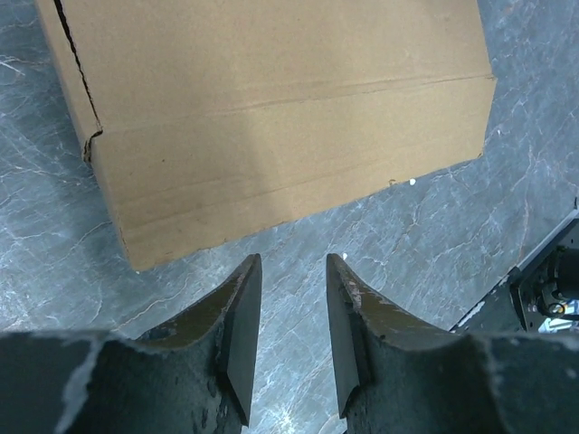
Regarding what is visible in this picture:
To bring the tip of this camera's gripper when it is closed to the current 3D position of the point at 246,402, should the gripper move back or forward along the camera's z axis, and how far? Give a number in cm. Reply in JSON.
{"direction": "back", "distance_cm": 5.0}

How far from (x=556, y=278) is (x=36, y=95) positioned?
1.711ft

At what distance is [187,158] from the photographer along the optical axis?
146 millimetres

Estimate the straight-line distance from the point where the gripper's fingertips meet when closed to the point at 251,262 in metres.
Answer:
0.022

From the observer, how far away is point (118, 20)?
129 millimetres

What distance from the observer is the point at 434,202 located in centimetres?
32.4

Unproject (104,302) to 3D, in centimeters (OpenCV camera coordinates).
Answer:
(-9.8, 4.4, 18.0)

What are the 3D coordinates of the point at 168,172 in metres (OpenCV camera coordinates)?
(-0.051, -0.018, 0.144)

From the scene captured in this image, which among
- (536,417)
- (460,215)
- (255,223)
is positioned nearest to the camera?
(536,417)

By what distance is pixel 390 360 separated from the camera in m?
0.045

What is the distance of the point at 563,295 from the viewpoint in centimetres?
41.9

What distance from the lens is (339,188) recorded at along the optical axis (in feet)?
0.645

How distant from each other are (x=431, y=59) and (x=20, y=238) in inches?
9.74

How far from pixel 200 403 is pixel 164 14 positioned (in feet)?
0.459

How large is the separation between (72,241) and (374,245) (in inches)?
8.07

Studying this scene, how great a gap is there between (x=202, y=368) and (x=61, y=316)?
0.152 m

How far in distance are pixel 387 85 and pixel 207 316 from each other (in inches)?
6.77

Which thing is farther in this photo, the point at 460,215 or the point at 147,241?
the point at 460,215

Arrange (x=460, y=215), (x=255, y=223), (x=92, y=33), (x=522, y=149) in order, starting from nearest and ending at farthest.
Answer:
(x=92, y=33) < (x=255, y=223) < (x=460, y=215) < (x=522, y=149)

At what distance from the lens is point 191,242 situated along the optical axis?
0.158 m

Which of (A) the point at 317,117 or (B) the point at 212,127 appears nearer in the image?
(B) the point at 212,127

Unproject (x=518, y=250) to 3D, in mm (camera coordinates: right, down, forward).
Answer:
(261, 40, 407)

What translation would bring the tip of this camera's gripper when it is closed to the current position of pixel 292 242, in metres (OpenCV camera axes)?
(0.001, -0.001, 0.092)

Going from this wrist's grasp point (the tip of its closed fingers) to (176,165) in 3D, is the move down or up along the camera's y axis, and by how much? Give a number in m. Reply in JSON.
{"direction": "up", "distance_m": 0.040}

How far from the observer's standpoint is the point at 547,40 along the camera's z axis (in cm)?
44.9

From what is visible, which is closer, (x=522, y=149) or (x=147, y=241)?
(x=147, y=241)

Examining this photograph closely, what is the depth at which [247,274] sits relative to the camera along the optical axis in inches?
4.61
